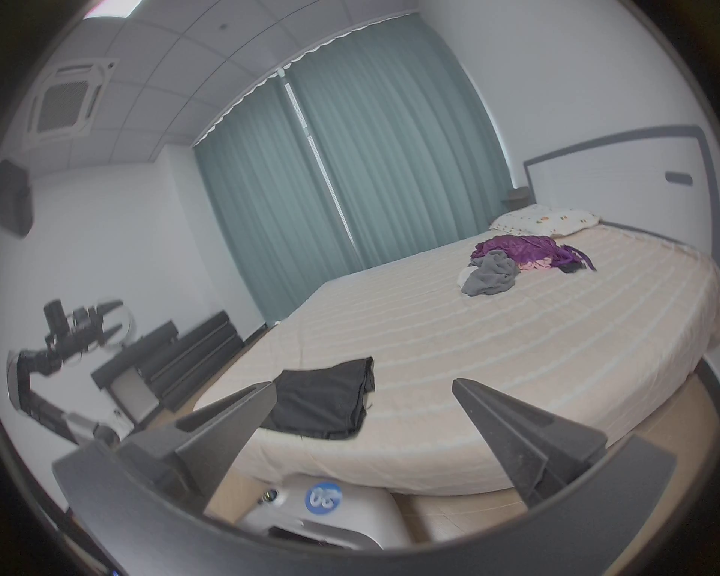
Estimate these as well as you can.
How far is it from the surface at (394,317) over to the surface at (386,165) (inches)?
Approximately 59.0 in.

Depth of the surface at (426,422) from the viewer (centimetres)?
29.2 cm or so.

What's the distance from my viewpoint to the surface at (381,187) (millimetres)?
Roughly 1658 mm.

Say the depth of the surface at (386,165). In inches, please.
Depth: 61.9 in.

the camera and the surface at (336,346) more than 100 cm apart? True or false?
false

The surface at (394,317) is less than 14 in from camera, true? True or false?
false

